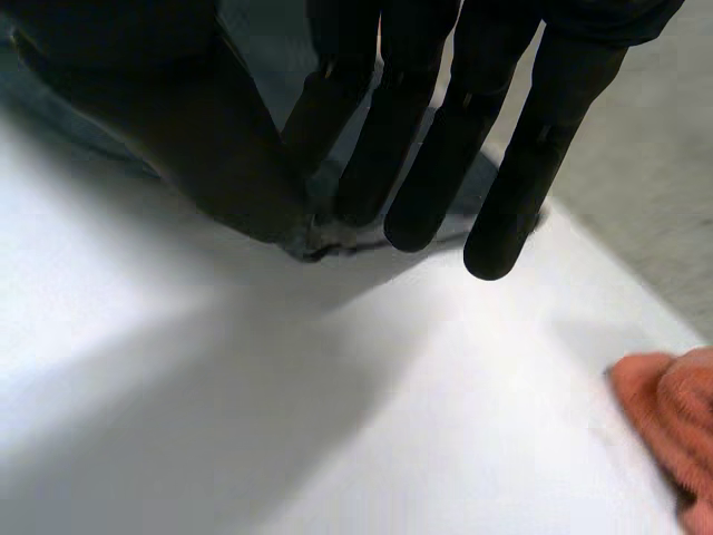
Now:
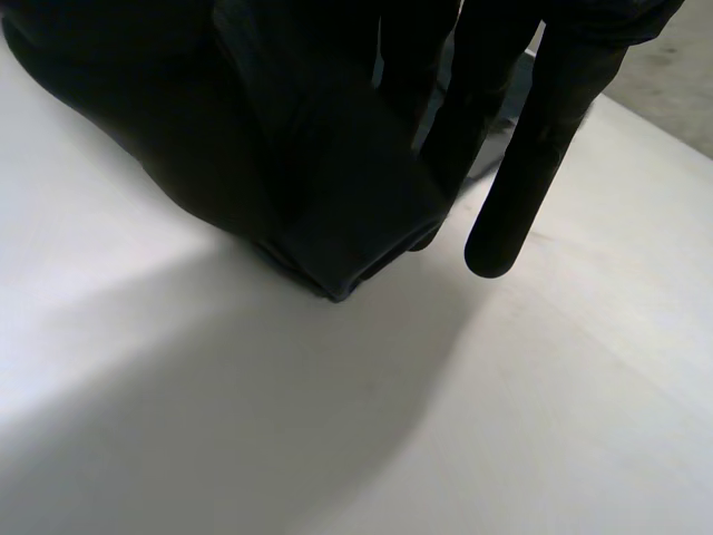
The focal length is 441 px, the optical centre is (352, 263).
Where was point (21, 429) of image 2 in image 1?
out of view
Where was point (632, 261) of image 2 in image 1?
[438, 340]
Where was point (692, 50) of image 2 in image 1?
[585, 136]
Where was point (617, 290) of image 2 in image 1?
[404, 371]
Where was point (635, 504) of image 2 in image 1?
out of view
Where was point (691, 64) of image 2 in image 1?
[583, 148]
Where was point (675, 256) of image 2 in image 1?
[492, 338]
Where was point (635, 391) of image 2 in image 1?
[366, 480]
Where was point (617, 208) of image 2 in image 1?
[454, 284]
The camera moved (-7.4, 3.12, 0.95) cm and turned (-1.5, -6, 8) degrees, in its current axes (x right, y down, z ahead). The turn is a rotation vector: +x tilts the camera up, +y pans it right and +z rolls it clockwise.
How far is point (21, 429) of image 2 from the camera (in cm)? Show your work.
In image 1: out of view, so can't triangulate
Depth ≈ 10.5 cm
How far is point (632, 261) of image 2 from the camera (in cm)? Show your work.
In image 1: (438, 340)
Lens distortion: small
With the camera's turn undone = (438, 340) rotated by (1.5, 6, -8) degrees = (496, 314)
Disparity in x = 496 - 632 = -136 px
Pixels from centre = 496 - 352 = 144 px
Depth = (focal length × move right - pixels from centre × move ahead) / disparity = (441 × (-7.4) - 144 × 0.95) / (-136) = (-3263.4 - 136.8) / (-136) = -3400.2 / (-136) = 25.0 cm
